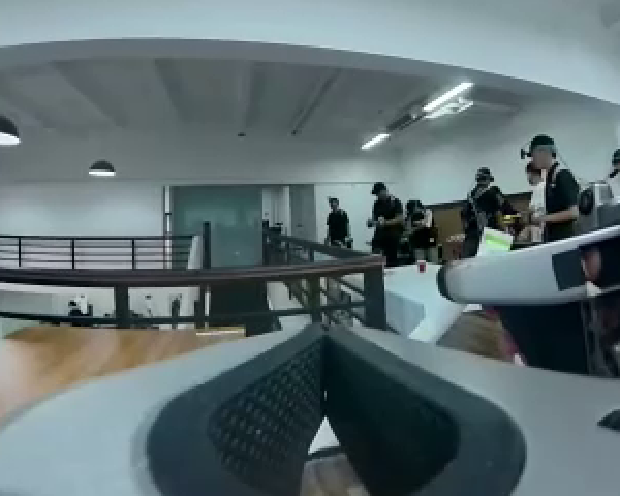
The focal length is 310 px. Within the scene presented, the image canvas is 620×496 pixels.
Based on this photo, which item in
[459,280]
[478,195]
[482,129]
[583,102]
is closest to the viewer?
[459,280]

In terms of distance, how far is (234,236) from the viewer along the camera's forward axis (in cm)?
733.2

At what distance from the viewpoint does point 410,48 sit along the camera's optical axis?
1603 millimetres

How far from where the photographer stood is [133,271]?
142.1 cm

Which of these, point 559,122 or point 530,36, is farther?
point 559,122

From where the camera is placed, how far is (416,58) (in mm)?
1611

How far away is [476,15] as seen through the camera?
1.73 metres

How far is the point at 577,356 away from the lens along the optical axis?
173 millimetres

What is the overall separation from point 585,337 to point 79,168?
310.97 inches

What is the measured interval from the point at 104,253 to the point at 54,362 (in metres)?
6.93

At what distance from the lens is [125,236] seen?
21.647ft

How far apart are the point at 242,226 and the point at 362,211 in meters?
2.82

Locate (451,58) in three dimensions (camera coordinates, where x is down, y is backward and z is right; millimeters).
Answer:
(-1207, -1675, 943)

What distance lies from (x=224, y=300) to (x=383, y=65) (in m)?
5.96

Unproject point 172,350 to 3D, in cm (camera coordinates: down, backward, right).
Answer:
(39.5, -113.3, -50.6)

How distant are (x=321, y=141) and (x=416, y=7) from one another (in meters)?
4.96

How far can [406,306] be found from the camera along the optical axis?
5.941ft

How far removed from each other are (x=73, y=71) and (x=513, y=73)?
5.86m

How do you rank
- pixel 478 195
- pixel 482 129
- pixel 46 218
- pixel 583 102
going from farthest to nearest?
pixel 46 218
pixel 482 129
pixel 478 195
pixel 583 102

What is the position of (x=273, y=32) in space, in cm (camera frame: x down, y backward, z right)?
(-115.6, -141.5, -20.8)

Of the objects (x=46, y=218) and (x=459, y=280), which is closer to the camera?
(x=459, y=280)

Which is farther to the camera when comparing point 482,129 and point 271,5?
point 482,129

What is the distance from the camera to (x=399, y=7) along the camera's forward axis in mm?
1586
